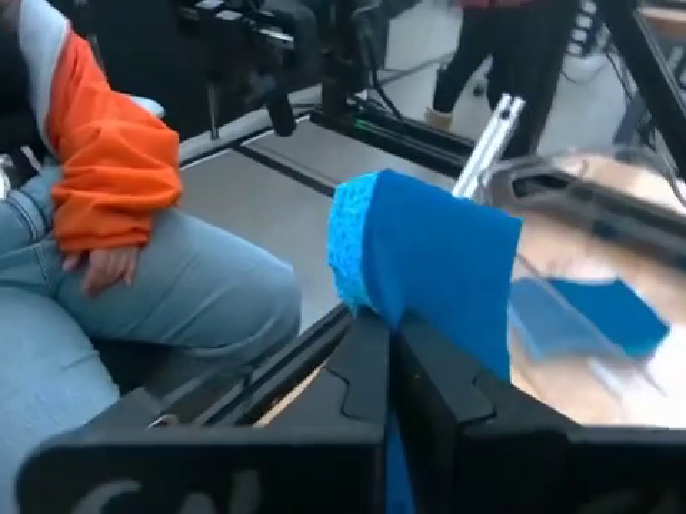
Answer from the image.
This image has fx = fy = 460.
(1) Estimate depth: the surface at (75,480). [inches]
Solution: roughly 1.4 in
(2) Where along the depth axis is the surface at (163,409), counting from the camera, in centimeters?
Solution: roughly 22.8 cm
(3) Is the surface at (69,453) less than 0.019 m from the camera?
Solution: no
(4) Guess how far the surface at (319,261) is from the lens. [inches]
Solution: roughly 66.5 in
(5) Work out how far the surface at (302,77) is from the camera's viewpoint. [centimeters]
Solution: roughly 43.7 cm
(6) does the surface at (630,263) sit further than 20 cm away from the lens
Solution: yes
